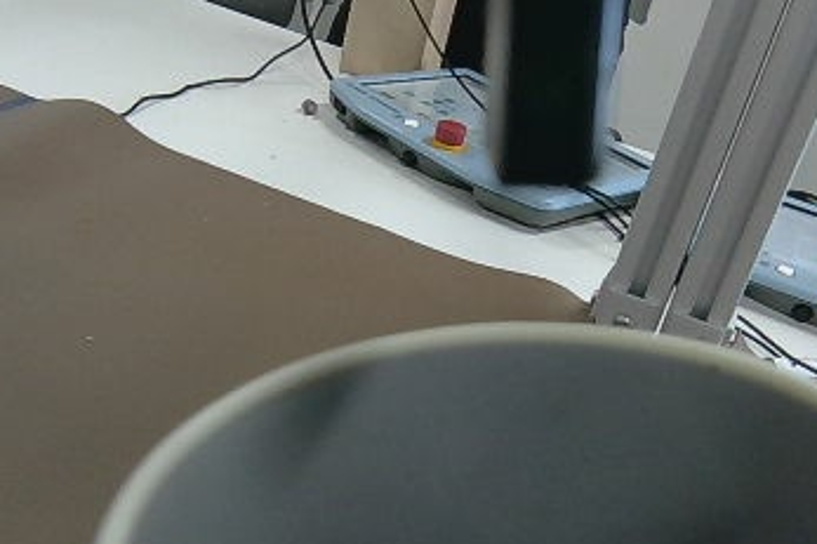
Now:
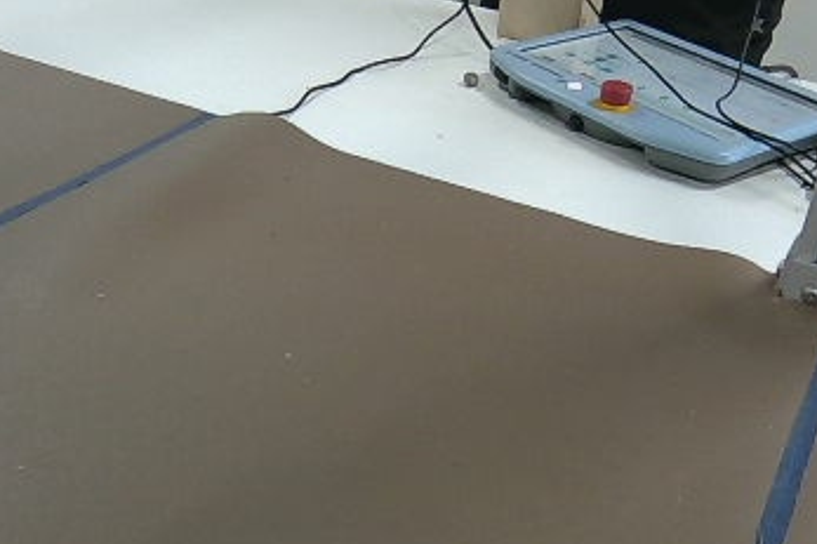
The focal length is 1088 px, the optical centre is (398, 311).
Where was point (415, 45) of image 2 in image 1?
[256, 69]
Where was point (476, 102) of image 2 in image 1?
[312, 129]
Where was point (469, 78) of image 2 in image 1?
[307, 106]
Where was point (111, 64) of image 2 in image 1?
out of view
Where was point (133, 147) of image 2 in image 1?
out of view
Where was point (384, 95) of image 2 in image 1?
[219, 111]
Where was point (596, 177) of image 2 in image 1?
[426, 211]
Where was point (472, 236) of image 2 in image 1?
[295, 242]
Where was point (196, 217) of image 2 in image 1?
[4, 195]
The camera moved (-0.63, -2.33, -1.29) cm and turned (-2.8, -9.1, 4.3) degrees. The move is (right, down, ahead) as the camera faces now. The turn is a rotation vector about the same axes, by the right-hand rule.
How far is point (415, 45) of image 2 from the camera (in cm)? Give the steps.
Same point in image 1: (256, 69)
Lens distortion: small
Corrected for the turn = (256, 69) rotated by (2.8, 9.1, -4.3) degrees = (409, 20)
Shift in y = 20 − 45 = -25 px
Pixels from centre = 20 − 311 = -291 px
Depth = (focal length × move down − pixels from centre × move ahead) / shift = (1088 × (-2.33) − (-291) × (-1.29)) / (-25) = (-2535.04 − 375.39) / (-25) = -2910.43 / (-25) = 116.4 cm
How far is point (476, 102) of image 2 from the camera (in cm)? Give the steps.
Same point in image 1: (312, 129)
Lens distortion: small
Corrected for the turn = (312, 129) rotated by (2.8, 9.1, -4.3) degrees = (469, 75)
Shift in y = 75 − 102 = -27 px
Pixels from centre = 75 − 311 = -236 px
Depth = (focal length × move down − pixels from centre × move ahead) / shift = (1088 × (-2.33) − (-236) × (-1.29)) / (-27) = (-2535.04 − 304.44) / (-27) = -2839.48 / (-27) = 105.2 cm
